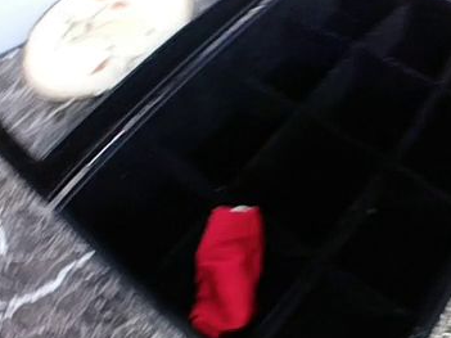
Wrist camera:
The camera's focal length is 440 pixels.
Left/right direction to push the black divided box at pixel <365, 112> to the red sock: left.
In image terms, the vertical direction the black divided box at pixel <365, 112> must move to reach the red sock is down.
